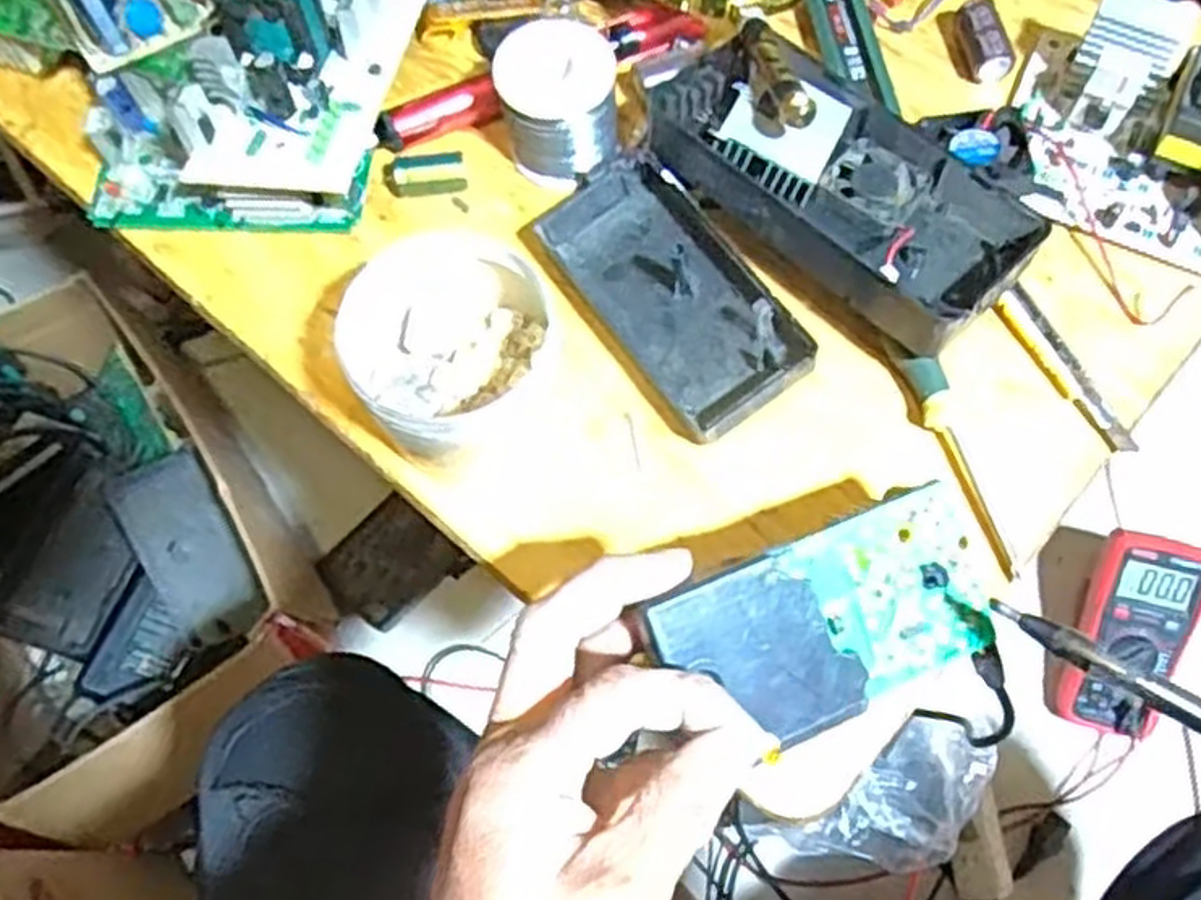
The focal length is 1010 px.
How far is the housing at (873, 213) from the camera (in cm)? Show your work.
Endpoints: (675, 69), (993, 303)
Physical size ≈ 17.5 cm
Apparent size = √((993 - 675)² + (303 - 69)²) = 395 px
Distance from the camera = focal length × physical size / apparent size = 1010 × 17.5 / 395 = 44.7 cm
